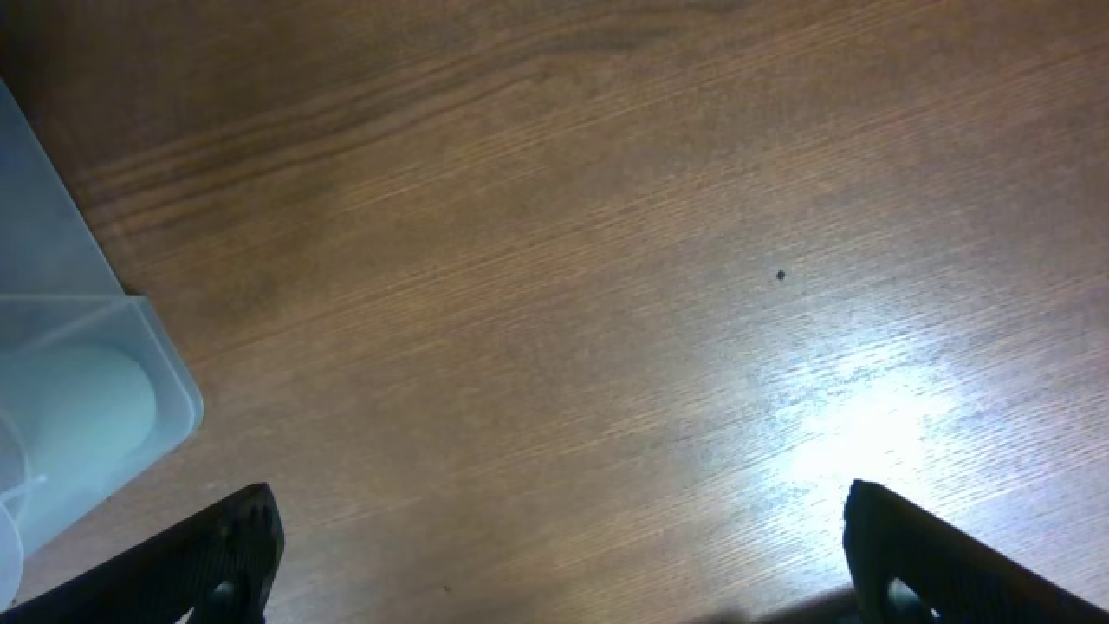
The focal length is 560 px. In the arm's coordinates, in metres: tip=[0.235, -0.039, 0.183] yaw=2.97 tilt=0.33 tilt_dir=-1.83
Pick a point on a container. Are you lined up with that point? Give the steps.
Container: pixel (101, 406)
Going straight down, the gripper lands at: (540, 339)
Gap right in the image ≈ -0.210 m
Gap up in the image ≈ -0.030 m
Image right, in the arm's axes = (cos(yaw), sin(yaw)) = (cos(2.97), sin(2.97)) = (-0.985, 0.171)
Image up, in the arm's axes = (-sin(yaw), cos(yaw)) = (-0.171, -0.985)
Move = gap right * image right + gap up * image up = -0.210 * (-0.985, 0.171) + (-0.030) * (-0.171, -0.985) = (0.212, -0.006) m
Target = tip + move = (0.235, -0.039) + (0.212, -0.006) = (0.447, -0.045) m
Length of the move = sqrt(0.212^2 + (-0.006)^2) = 0.212 m
Lined up (within 0.02 m)? 0.212 >= 0.02, so no
